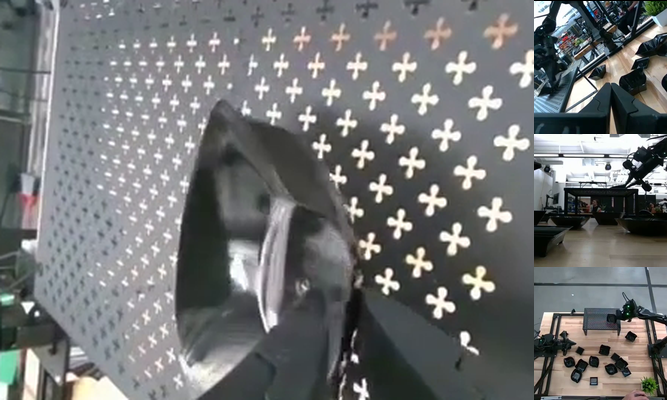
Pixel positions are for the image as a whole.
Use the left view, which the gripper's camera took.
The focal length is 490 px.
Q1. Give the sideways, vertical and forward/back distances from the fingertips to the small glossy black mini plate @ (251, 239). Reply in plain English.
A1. Relative to the gripper's fingertips, the small glossy black mini plate @ (251, 239) is positioned 2.4cm to the left, 0.6cm up and 2.4cm forward.

